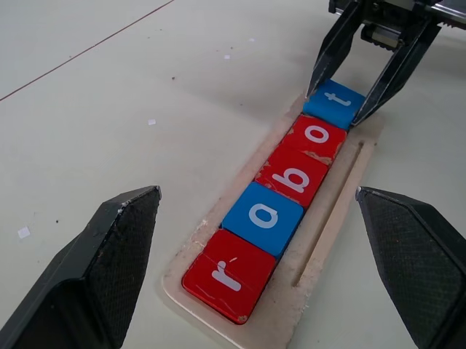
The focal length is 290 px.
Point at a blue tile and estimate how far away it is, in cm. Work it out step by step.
Position in the image: (263, 217)
Edges: (236, 202), (292, 234)
Size in the image = √((292 - 236)² + (234 - 202)²) = 64 px
Actual size ≈ 3.2 cm
Depth = focal length · actual size / size in the image = 290 · 3.2 / 64 = 14.5 cm
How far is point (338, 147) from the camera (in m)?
0.175
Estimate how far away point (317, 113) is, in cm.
18.9
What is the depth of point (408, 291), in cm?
7.4
